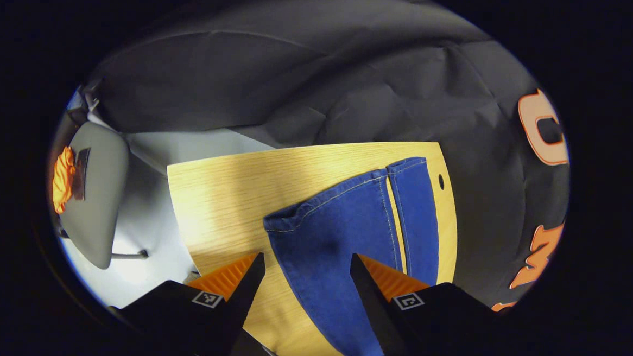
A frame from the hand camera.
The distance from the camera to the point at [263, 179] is 0.171 meters.
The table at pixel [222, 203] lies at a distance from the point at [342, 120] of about 0.717 meters.
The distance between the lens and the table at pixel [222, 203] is 0.143 meters.
